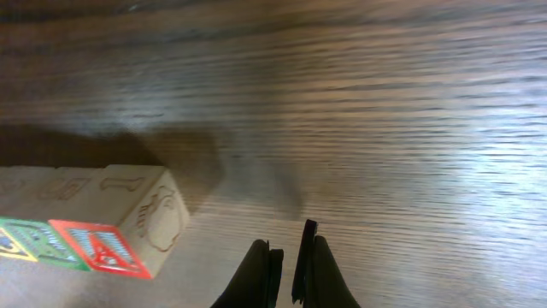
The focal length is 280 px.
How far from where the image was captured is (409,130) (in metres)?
0.07

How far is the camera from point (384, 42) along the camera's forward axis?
0.210ft

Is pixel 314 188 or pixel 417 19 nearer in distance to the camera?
pixel 417 19

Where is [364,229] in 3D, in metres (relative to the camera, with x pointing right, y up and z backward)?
(0.034, -0.028, -0.102)

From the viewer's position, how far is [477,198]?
82mm

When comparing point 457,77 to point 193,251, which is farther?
point 193,251

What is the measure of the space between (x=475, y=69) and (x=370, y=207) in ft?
0.17

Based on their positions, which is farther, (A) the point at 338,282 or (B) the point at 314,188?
(B) the point at 314,188

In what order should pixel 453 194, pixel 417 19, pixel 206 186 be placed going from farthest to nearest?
pixel 206 186 > pixel 453 194 > pixel 417 19

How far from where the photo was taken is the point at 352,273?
4.72 inches

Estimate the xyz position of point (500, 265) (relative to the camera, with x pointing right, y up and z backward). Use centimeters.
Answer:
(8.0, -3.9, -9.6)

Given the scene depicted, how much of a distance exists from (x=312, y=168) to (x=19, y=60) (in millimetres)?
107

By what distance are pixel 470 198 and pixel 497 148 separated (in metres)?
0.02

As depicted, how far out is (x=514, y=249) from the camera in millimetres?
90

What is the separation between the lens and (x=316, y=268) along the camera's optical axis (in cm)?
6.9

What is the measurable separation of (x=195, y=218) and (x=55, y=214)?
51mm

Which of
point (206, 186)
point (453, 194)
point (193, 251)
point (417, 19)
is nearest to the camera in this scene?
point (417, 19)

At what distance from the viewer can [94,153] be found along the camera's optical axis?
11.4 centimetres

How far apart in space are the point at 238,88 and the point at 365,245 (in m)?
0.08

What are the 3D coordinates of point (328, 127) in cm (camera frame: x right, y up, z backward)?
(1.7, 0.7, -8.1)

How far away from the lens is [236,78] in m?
0.08

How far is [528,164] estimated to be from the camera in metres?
0.07

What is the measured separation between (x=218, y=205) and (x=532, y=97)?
0.10 metres
